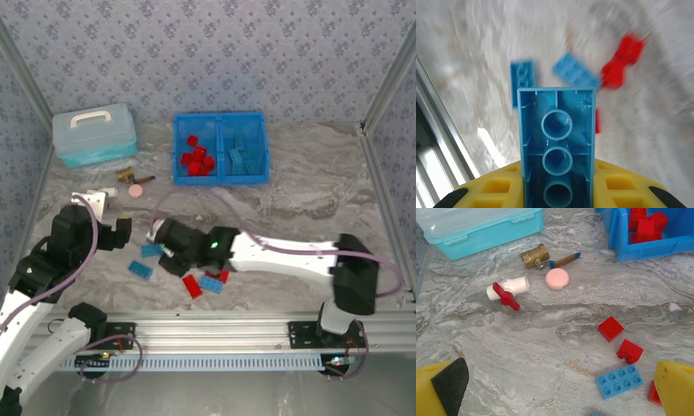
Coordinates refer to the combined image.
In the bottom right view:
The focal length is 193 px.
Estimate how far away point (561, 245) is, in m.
0.463
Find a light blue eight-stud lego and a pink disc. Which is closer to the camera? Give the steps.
Light blue eight-stud lego: pixel (619, 381), depth ~ 28.8 cm
Pink disc: pixel (558, 278), depth ~ 39.2 cm
Depths: 28.8 < 39.2
Closer to the camera: light blue eight-stud lego
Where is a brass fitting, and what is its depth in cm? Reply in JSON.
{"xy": [534, 256], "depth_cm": 41.1}
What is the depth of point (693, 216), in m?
0.351
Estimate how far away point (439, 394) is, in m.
0.074
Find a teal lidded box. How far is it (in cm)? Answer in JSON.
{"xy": [480, 210], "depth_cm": 38.9}
